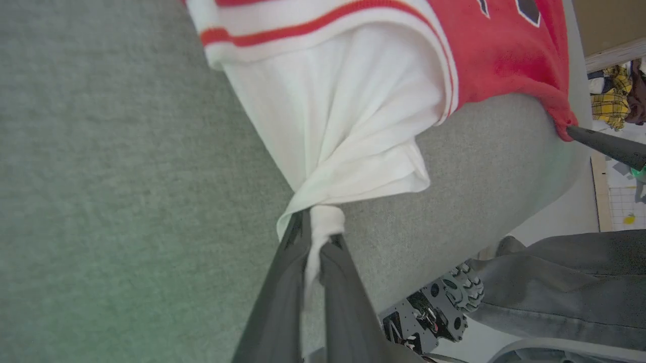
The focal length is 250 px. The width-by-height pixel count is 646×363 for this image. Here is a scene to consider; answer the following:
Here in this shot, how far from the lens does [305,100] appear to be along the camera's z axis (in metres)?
0.097

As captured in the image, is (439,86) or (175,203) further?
(439,86)

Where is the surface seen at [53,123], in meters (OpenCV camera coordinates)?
(-0.072, -0.014, 0.064)

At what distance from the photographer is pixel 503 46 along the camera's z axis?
16.7 centimetres

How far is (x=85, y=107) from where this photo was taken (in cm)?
6.7

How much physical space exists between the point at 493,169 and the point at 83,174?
235mm

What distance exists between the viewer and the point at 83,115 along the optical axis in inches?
2.63

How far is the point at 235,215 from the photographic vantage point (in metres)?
0.092

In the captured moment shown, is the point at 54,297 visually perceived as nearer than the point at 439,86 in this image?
Yes

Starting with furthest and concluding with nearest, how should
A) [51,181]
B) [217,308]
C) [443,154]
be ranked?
[443,154] → [217,308] → [51,181]

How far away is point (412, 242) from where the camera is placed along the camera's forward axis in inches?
6.06

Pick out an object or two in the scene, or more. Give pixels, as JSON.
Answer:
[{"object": "yellow plaid cloth", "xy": [610, 98]}]

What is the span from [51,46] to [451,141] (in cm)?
18.5

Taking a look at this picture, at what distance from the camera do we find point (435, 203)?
160 millimetres

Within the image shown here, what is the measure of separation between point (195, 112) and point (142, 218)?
37 millimetres

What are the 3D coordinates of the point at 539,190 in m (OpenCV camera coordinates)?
(0.225, 0.017, 0.249)

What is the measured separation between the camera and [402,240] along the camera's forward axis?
14.9cm

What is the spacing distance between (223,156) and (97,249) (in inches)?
1.81
